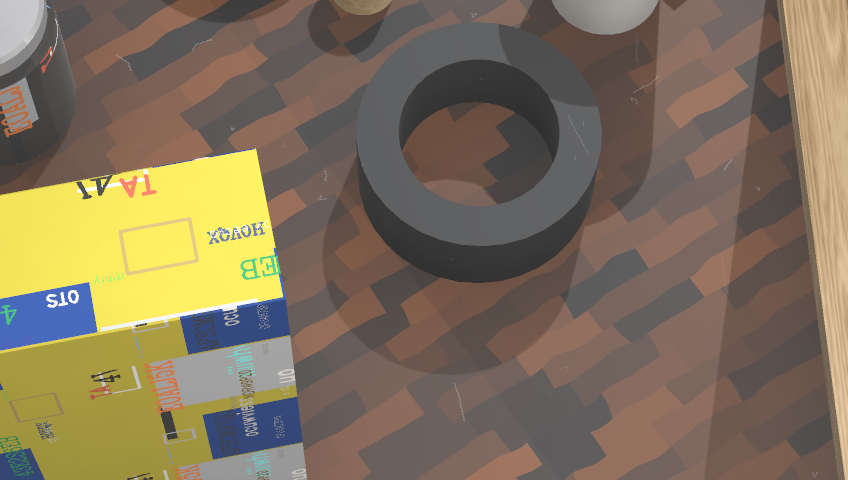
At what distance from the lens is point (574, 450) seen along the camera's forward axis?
3.831 ft

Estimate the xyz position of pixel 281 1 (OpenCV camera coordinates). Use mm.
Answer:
(-72, -120, 1254)

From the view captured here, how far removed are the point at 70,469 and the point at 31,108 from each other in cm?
21.4

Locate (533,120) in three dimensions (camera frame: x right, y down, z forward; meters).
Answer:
(0.054, -0.059, 1.224)

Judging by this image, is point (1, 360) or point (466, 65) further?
point (466, 65)

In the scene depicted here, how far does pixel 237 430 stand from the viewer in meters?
1.02

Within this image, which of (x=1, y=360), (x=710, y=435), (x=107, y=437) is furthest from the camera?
(x=710, y=435)

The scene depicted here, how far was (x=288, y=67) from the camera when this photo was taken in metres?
1.24

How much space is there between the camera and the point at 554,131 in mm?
1197

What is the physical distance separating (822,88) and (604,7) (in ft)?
0.38

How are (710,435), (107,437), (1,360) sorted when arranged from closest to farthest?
(1,360) → (107,437) → (710,435)

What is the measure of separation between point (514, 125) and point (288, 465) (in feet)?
0.77

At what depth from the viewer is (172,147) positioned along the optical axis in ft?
4.01

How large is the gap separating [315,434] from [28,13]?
0.24m

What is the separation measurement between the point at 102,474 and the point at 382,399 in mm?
177

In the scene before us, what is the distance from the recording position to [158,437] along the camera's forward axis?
1.01 m

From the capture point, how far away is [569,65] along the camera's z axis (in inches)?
46.80

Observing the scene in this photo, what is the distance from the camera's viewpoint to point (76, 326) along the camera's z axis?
2.929ft

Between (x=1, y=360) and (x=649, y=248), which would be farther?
(x=649, y=248)

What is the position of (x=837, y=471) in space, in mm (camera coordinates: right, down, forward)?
(193, 108, 1164)

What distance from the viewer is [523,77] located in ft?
3.91

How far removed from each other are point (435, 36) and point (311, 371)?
171 mm

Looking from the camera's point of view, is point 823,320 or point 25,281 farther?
point 823,320
